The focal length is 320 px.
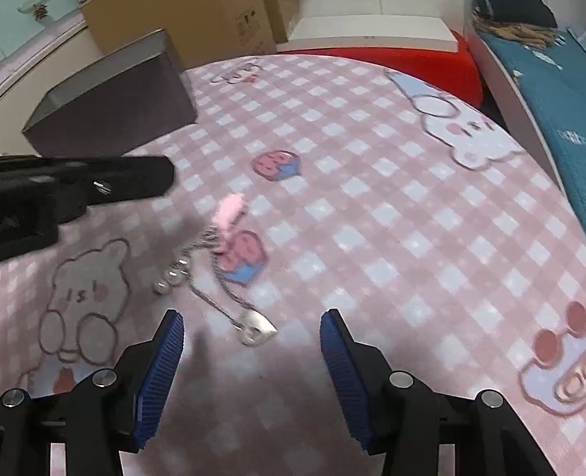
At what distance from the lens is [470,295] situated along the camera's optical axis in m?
0.13

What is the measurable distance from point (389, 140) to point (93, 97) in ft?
0.71

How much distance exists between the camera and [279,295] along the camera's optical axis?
14.8 cm

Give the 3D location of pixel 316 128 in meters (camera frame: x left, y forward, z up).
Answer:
(-0.017, 0.213, 0.075)

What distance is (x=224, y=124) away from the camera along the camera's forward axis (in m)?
0.24

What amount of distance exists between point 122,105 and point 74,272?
0.13 metres

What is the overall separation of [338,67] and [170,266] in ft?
0.72

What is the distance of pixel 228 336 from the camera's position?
14.0 cm

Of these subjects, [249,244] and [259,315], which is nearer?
[259,315]

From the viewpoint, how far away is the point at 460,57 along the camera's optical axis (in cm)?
92.2

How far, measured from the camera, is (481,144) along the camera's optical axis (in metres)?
0.18

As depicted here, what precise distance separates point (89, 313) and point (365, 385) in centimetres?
15.9

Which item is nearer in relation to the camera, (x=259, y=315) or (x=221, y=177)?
(x=259, y=315)

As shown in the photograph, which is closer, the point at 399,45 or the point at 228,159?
the point at 228,159

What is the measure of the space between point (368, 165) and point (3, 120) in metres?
0.87

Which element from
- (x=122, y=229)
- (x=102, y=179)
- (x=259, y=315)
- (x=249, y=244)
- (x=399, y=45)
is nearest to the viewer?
(x=102, y=179)

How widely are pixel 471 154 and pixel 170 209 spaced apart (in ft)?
0.63

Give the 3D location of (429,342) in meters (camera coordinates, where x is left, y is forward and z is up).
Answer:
(-0.058, 0.123, -0.043)

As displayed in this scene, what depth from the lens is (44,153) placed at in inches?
8.31

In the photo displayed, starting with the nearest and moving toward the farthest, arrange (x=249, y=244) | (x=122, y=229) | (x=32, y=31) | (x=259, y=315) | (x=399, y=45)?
(x=259, y=315) < (x=249, y=244) < (x=122, y=229) < (x=32, y=31) < (x=399, y=45)

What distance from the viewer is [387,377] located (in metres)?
0.08

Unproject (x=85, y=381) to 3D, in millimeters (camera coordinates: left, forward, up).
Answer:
(53, 66, -39)

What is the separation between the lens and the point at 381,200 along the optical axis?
16.9 cm
